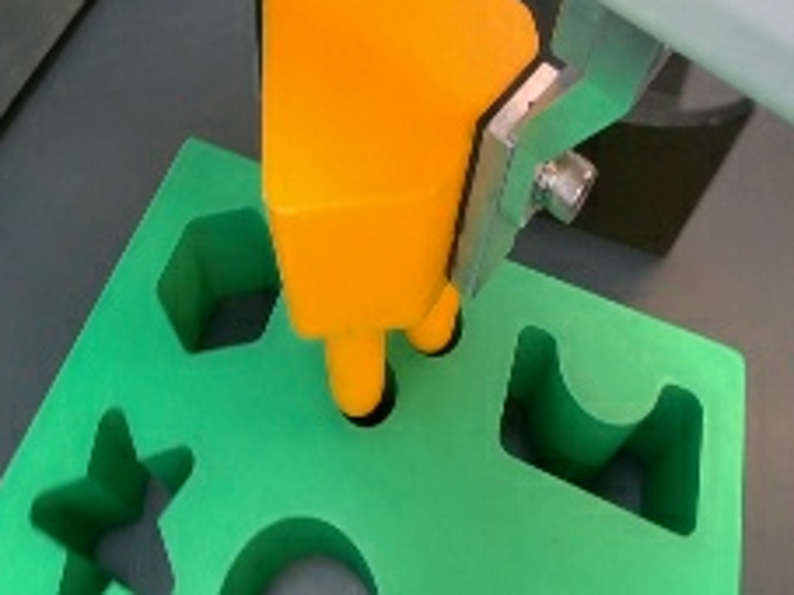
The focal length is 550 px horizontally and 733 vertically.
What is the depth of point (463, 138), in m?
0.109
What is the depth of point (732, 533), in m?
0.167
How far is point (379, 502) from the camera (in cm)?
17.9
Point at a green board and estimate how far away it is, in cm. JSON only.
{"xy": [491, 530], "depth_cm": 17.3}
